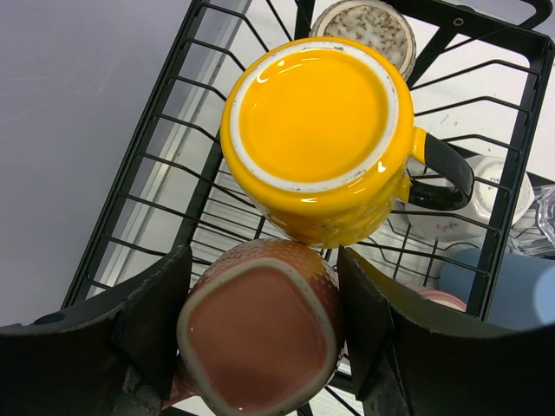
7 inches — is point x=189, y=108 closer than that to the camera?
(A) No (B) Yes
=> A
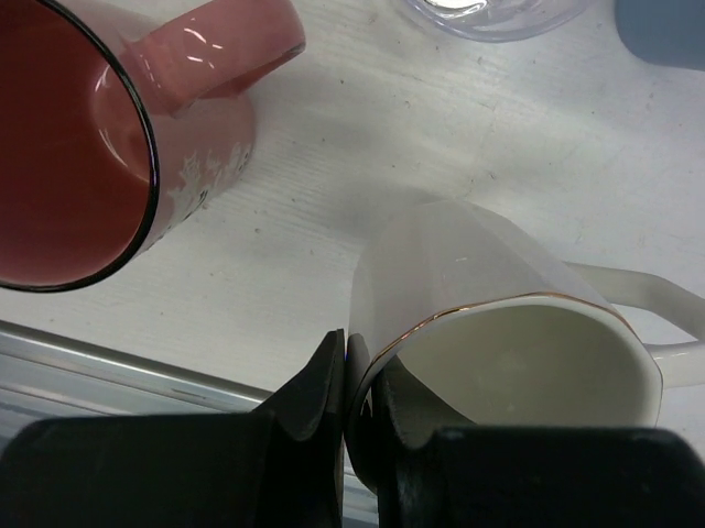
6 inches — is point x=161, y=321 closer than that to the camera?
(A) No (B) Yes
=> A
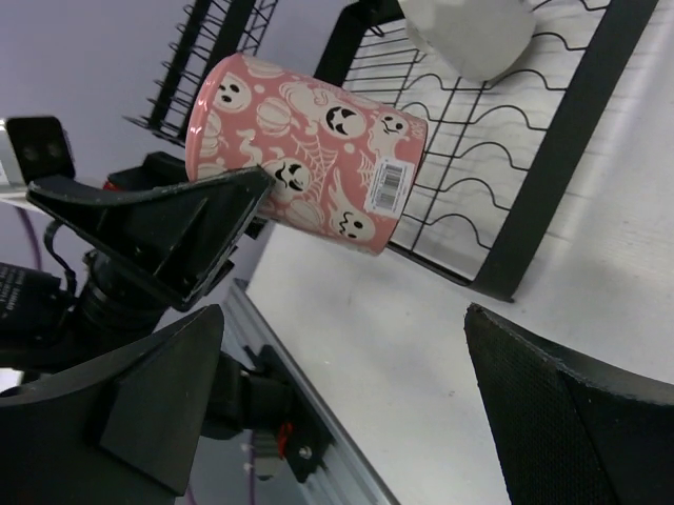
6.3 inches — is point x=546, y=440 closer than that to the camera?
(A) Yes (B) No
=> A
